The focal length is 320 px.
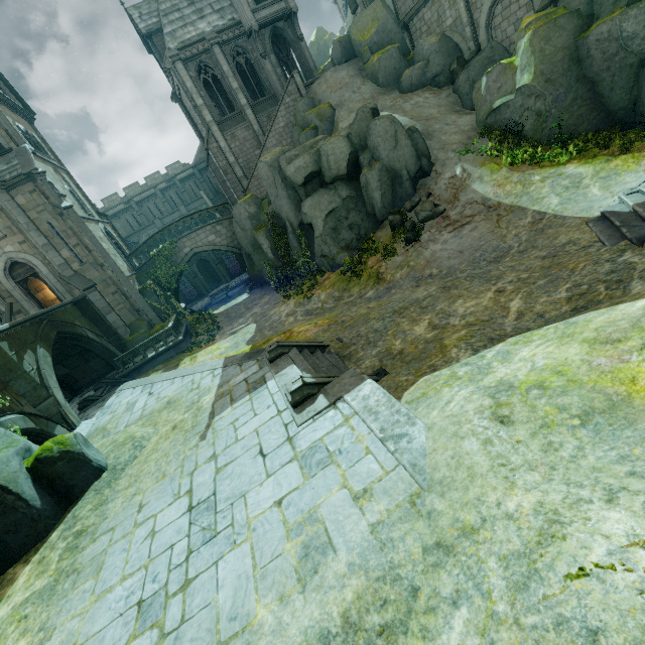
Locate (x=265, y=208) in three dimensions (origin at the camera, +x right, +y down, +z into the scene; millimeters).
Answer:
(-4298, -8634, 24344)

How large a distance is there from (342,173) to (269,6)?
63.9 feet

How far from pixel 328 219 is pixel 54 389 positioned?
50.8ft

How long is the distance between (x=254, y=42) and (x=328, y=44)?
61.7 ft

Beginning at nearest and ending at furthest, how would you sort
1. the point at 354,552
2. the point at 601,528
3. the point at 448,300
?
the point at 601,528 → the point at 354,552 → the point at 448,300

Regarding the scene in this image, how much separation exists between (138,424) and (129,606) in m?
7.02

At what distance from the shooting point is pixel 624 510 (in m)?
2.55

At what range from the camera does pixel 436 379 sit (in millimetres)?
6230

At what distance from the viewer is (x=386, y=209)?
57.2 ft

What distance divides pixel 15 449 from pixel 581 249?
52.6 feet

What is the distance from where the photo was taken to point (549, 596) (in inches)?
96.9

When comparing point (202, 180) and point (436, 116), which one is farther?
point (202, 180)

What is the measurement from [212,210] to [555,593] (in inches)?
1120

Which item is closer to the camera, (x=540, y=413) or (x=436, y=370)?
(x=540, y=413)

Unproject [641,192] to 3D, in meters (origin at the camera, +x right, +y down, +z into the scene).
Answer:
(9.06, -3.68, 9.16)

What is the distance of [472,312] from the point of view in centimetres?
888

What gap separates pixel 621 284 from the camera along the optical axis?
6.58m

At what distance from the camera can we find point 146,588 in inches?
197

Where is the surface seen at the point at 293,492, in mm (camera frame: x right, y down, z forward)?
(-465, 2748, 5219)

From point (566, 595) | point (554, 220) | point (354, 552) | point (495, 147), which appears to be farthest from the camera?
point (495, 147)

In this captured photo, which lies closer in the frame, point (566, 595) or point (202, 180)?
point (566, 595)

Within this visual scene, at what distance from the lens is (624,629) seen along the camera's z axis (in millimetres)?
2041

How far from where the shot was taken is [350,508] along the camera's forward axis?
4488mm
